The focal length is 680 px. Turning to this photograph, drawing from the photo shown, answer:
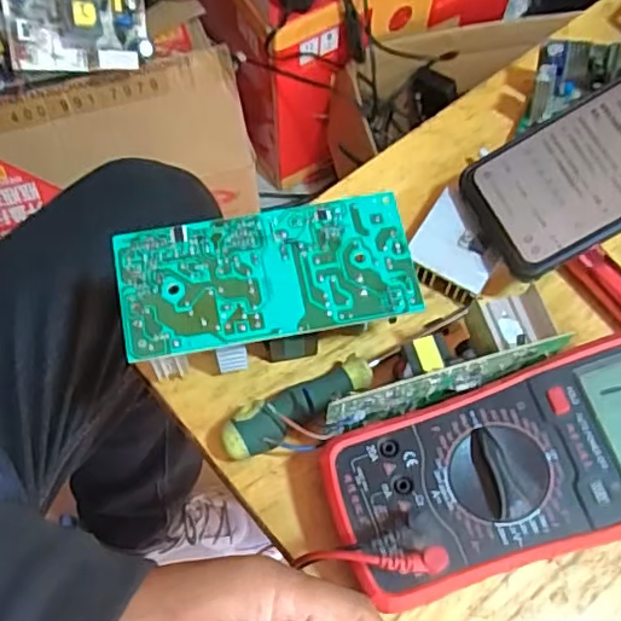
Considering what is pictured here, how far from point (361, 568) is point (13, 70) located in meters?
0.594

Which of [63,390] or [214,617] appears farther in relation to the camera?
[63,390]

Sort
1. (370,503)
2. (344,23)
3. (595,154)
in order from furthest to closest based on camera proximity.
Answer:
(344,23) → (595,154) → (370,503)

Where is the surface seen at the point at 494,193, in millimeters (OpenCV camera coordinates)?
(100, -59, 391)

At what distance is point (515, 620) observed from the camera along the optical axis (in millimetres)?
309

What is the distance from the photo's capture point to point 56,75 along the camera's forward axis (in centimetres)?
68.8

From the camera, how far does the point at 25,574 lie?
247mm

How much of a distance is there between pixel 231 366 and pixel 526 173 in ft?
0.623

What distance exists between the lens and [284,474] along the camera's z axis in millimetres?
345

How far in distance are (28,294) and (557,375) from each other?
32.7 centimetres

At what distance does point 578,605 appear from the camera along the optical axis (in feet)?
1.029

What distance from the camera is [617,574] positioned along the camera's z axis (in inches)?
12.65

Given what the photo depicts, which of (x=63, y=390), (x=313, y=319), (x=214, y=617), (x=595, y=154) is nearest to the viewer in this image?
(x=214, y=617)

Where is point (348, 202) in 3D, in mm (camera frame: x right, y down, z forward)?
(20, -52, 374)

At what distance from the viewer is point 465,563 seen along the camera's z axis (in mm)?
286

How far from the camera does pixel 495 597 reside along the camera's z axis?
0.315m

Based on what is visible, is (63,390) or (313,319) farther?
(63,390)

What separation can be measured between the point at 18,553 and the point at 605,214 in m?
0.320

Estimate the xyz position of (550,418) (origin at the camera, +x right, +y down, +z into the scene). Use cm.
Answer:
(11.1, 5.1, 31.0)

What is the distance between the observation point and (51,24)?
665 mm

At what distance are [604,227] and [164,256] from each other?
22.3cm

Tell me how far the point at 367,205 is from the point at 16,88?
1.521 feet
